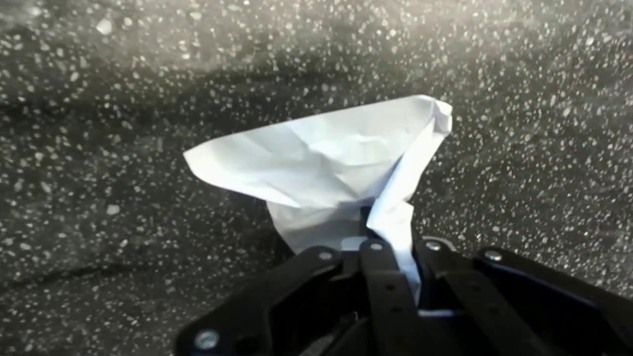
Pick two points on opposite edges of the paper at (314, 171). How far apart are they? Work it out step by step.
Real size ≈ 9.4 cm
Endpoints: (194, 147), (413, 192)
Size in the image = √((413 − 194)² + (192 − 147)²) = 224 px
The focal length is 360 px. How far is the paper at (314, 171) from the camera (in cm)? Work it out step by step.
Depth = focal length × real size ÷ size in the image = 360 × 9.4 ÷ 224 = 15.1 cm
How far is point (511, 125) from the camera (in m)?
0.173
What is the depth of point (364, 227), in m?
0.149
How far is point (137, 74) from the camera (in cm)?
14.3
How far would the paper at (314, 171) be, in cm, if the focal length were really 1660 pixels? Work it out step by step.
Depth = focal length × real size ÷ size in the image = 1660 × 9.4 ÷ 224 = 69.7 cm
